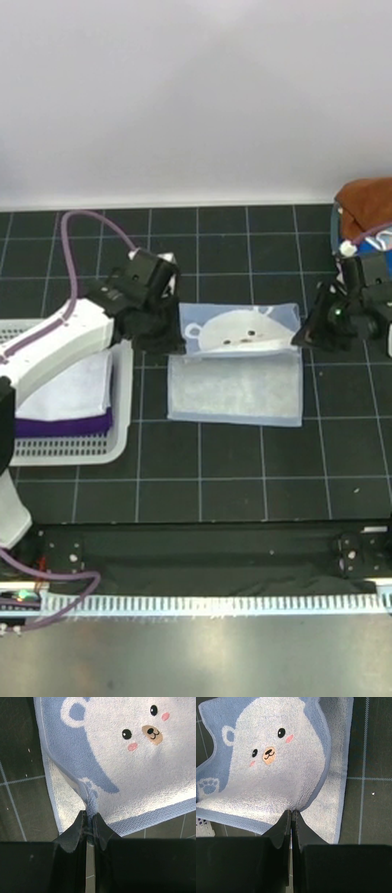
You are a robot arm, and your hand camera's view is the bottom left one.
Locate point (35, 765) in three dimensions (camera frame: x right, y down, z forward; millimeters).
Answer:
(-78, -37, 198)

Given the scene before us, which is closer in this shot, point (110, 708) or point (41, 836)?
point (110, 708)

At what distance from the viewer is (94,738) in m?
0.176

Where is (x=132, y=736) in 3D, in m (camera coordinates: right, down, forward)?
(0.040, -0.068, 0.184)

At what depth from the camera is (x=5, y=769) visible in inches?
7.37

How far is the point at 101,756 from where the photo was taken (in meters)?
0.176

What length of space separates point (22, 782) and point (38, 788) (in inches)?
0.83

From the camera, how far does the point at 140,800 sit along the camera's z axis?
0.543 ft

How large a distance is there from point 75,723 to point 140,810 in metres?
0.116

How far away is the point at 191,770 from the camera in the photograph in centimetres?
18.9

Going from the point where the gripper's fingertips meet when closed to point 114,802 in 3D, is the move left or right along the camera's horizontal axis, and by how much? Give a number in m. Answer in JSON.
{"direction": "right", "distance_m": 0.024}

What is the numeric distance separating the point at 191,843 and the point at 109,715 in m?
0.179

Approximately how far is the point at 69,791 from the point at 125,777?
0.265 ft

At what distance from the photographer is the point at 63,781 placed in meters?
0.211

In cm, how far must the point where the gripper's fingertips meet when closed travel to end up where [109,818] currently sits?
2.0

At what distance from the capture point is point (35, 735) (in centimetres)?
18.6

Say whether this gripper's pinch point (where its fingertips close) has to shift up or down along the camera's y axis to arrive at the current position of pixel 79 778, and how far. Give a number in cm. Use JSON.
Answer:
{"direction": "up", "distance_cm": 3.6}

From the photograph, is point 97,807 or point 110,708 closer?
point 97,807

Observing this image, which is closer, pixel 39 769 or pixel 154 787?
pixel 154 787

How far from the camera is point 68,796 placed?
22.2 centimetres

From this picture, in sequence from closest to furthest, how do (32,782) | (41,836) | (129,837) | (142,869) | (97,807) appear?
(142,869)
(97,807)
(32,782)
(41,836)
(129,837)

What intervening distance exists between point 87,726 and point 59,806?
112mm

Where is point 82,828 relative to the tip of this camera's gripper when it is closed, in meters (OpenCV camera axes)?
(-0.002, 0.002, -0.048)

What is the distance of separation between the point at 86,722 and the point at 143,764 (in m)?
0.080

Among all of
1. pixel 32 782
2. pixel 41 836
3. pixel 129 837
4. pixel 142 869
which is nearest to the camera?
pixel 142 869

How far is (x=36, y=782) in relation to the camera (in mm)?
206

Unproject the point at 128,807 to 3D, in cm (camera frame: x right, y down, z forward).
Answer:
(3.1, 1.3, 16.2)
